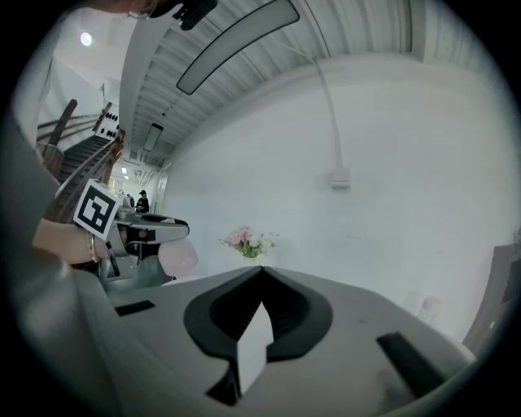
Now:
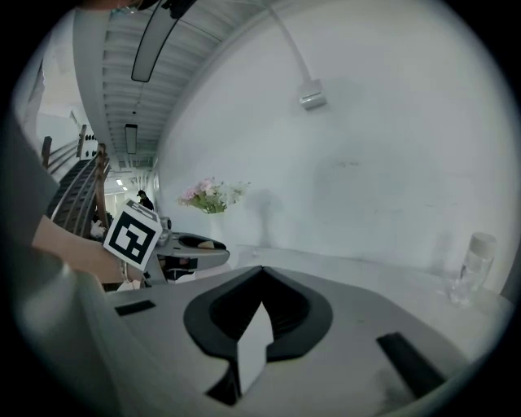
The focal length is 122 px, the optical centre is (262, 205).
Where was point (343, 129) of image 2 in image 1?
[355, 211]
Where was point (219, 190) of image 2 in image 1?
[261, 243]
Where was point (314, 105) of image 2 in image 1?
[339, 186]
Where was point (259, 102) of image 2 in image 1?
[294, 164]
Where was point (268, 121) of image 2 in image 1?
[299, 185]
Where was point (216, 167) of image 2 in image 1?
[240, 203]
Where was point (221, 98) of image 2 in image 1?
[258, 143]
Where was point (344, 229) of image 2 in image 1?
[341, 281]
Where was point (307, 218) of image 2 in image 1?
[315, 269]
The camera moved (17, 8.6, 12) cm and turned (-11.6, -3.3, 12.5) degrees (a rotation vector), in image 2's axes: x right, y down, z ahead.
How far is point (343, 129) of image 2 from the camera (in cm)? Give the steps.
Match in image 1: (355, 211)
Lens distortion: too large to triangulate
Depth ≈ 31.7 cm
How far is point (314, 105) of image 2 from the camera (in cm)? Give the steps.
Match in image 1: (339, 186)
Lens distortion: too large to triangulate
Depth ≈ 34.1 cm
